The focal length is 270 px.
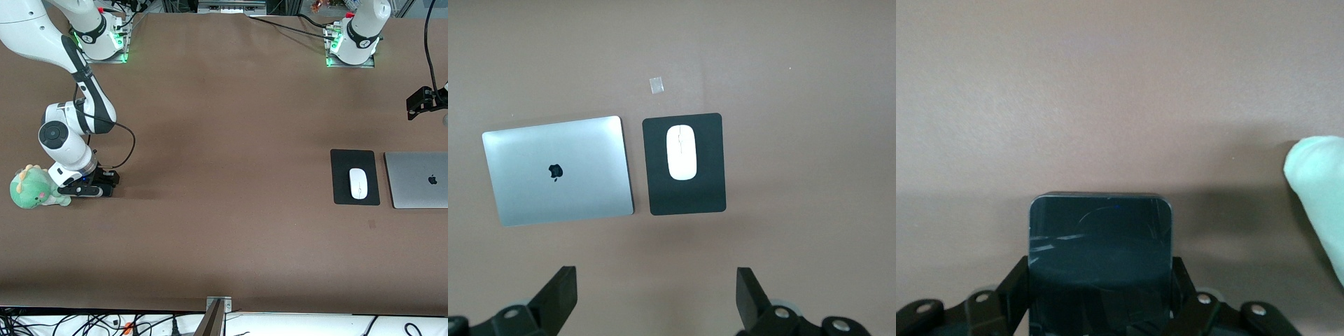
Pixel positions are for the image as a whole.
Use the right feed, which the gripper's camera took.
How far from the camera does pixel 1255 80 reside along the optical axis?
0.173 metres

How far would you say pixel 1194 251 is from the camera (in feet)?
0.574

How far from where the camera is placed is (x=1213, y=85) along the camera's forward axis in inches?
6.78

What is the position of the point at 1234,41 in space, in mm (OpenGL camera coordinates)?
(72, 82, -172)

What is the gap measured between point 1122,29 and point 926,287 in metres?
0.205

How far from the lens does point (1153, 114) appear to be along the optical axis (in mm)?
172

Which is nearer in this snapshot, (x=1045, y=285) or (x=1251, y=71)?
(x=1045, y=285)

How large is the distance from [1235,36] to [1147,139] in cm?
8.7

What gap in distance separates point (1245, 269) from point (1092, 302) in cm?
10.5

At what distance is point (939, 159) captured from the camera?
16.8 centimetres

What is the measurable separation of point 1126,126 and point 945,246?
0.137 metres

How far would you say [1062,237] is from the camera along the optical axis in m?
0.134

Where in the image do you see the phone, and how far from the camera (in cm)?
(1100, 260), 13.5 cm

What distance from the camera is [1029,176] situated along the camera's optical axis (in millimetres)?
170

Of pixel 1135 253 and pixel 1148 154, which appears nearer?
pixel 1135 253

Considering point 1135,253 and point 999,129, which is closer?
point 1135,253

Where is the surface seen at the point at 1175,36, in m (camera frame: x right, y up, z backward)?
(0.034, 0.084, -0.171)

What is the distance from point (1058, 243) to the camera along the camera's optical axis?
0.439ft
